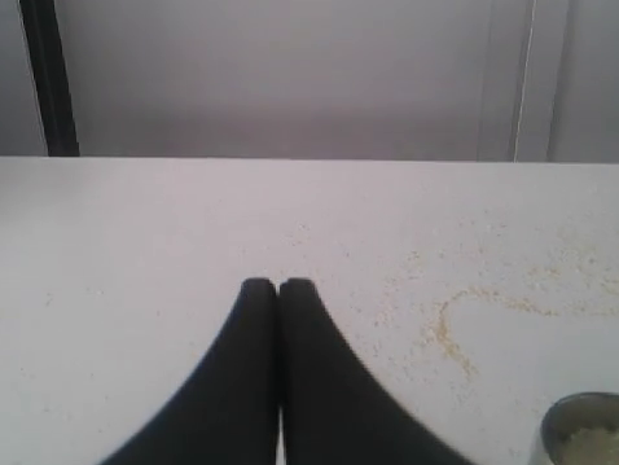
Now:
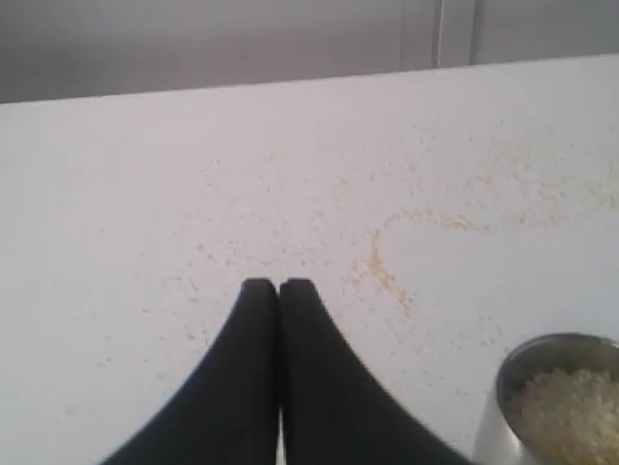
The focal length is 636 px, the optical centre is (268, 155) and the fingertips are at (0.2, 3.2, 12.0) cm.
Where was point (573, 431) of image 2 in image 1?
out of view
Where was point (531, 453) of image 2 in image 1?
out of view
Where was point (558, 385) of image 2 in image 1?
[598, 440]
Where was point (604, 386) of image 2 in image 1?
out of view
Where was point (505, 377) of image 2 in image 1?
[550, 424]
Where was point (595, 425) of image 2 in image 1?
out of view
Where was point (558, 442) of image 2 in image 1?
out of view
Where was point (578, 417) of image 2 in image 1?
out of view
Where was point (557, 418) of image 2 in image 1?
[594, 464]
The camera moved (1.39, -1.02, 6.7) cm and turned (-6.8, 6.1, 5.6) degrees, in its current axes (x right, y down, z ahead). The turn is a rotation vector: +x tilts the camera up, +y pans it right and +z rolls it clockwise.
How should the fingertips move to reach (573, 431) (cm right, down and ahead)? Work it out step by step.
Match in image 1: out of view, so can't triangulate
Depth by eye ≈ 23.1 cm
Right of the camera ≈ 10.9 cm
Down from the camera ≈ 9.9 cm
From the fingertips = (right, down, depth) − fingertips = (10.9, 9.9, 23.1) − (0.2, 3.2, 12.0) = (10.7, 6.7, 11.1) cm
Between the fingers? no
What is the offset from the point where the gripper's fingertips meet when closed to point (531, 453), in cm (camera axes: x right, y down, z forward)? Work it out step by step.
Match in image 1: out of view, so can't triangulate
Depth by eye ≈ 20.8 cm
Right of the camera ≈ 8.5 cm
Down from the camera ≈ 9.6 cm
From the fingertips = (right, down, depth) − fingertips = (8.5, 9.6, 20.8) − (0.2, 3.2, 12.0) = (8.3, 6.4, 8.8) cm
Between the fingers? no
